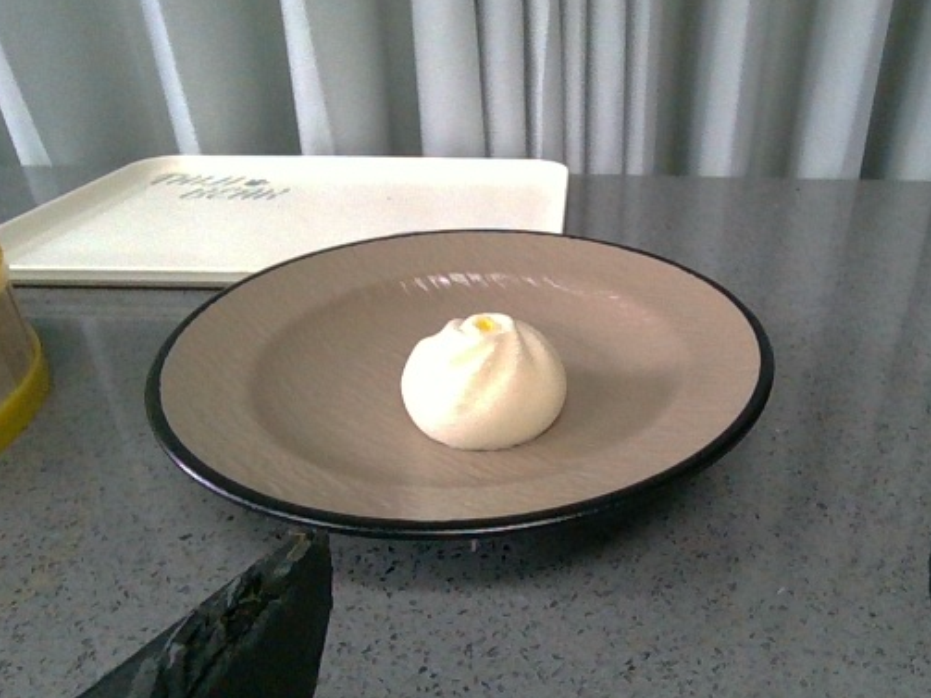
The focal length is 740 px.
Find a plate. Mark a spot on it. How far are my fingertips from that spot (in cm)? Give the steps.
Where the fingertips would meet: pixel (611, 552), depth ≈ 10.0 cm
Plate: pixel (276, 406), depth ≈ 27.4 cm
Ahead = object depth − fingertip depth = 27.4 − 10.0 = 17.4 cm
Right of the fingertips ≈ -11.1 cm
Down from the fingertips ≈ -1.5 cm
Straight-line distance = √(ahead² + right² + down²) = √(17.4² + (-11.1)² + (-1.5)²) = 20.7 cm
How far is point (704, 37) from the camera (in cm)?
63.6
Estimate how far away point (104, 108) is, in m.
0.70
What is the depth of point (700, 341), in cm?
29.7
